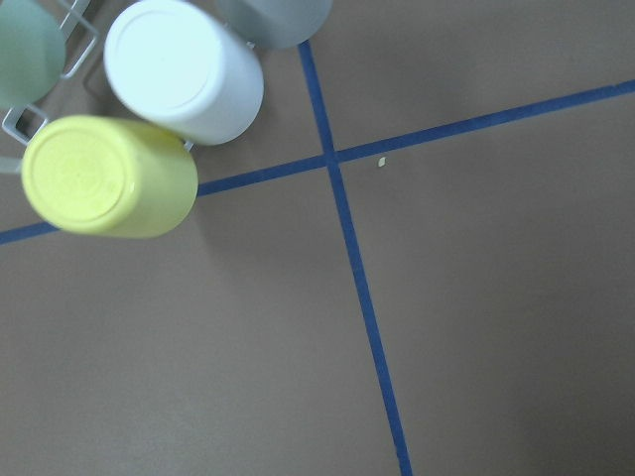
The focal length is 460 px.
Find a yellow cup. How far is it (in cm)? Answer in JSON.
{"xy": [102, 176], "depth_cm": 21.7}
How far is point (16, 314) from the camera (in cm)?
38.6
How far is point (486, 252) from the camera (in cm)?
38.0
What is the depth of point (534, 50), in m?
0.365
